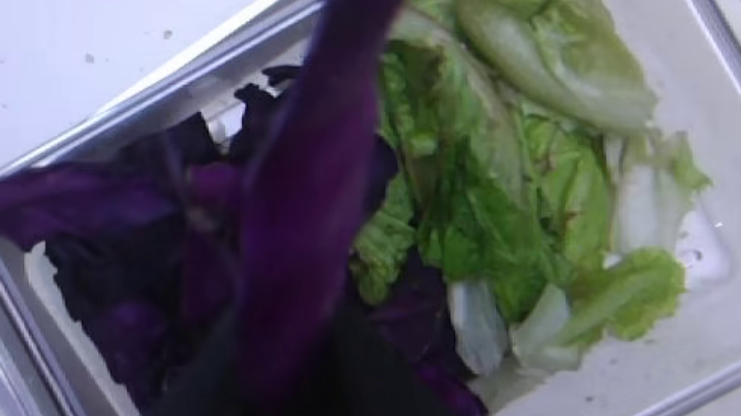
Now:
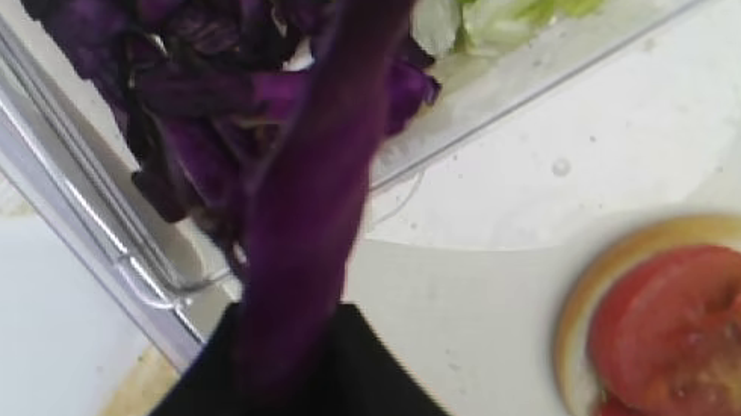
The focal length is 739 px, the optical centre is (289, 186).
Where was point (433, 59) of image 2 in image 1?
[478, 376]
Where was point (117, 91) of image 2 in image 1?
[149, 398]
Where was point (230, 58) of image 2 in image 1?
hidden
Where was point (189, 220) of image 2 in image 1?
out of view
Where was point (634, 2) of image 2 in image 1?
[684, 324]
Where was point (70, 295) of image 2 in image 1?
out of view
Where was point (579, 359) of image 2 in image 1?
out of view
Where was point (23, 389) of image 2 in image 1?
out of view
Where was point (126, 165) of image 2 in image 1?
out of view
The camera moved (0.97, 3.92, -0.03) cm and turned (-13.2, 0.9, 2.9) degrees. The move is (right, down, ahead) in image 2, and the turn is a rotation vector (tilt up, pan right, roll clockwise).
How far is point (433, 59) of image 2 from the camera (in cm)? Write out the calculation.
Same point in image 1: (478, 376)
Lens distortion: small
Corrected for the turn = (478, 376) rotated by (13.2, -0.9, -2.9) degrees = (465, 192)
Disparity in y = 192 − 59 = 133 px
Pixels from centre = 192 − 186 = 6 px
Depth = (focal length × move down − pixels from centre × move ahead) / disparity = (739 × 3.92 − 6 × (-0.03)) / 133 = (2896.88 − (-0.18)) / 133 = 2897.06 / 133 = 21.8 cm
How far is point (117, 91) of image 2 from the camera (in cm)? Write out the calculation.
Same point in image 1: (149, 398)
Lens distortion: small
Corrected for the turn = (149, 398) rotated by (13.2, -0.9, -2.9) degrees = (149, 229)
Disparity in y = 229 − 91 = 138 px
Pixels from centre = 229 − 186 = 43 px
Depth = (focal length × move down − pixels from centre × move ahead) / disparity = (739 × 3.92 − 43 × (-0.03)) / 138 = (2896.88 − (-1.29)) / 138 = 2898.17 / 138 = 21.0 cm
